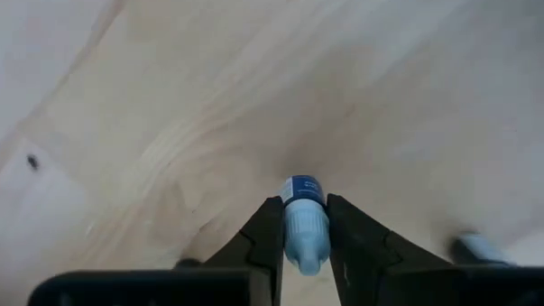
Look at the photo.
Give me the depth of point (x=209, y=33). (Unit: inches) 4.6
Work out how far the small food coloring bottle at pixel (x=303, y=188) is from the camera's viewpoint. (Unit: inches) 4.0
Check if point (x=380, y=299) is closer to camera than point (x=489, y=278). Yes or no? No
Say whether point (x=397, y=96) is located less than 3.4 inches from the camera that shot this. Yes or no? No
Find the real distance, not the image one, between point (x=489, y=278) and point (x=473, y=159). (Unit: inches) 4.1
